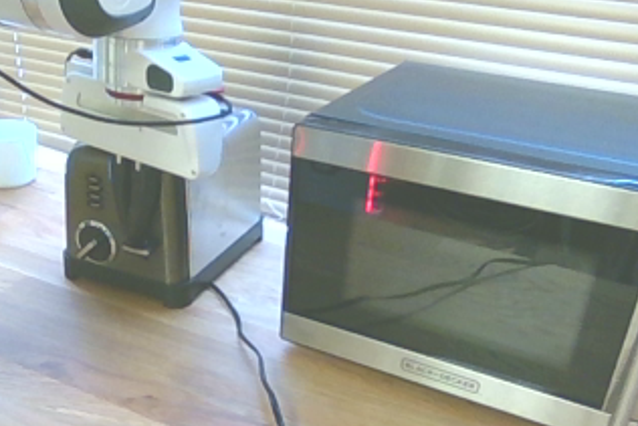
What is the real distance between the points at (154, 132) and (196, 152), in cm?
5.8
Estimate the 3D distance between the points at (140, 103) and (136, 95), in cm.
1.3
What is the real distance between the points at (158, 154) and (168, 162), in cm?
1.4
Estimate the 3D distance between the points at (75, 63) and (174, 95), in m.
0.160
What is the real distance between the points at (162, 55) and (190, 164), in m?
0.103
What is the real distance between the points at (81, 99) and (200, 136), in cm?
16.8
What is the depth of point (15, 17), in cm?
68.9
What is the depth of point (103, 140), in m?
0.827
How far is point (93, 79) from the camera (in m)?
0.807
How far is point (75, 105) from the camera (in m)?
0.838
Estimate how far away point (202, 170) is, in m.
0.756
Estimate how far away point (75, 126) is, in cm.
84.8
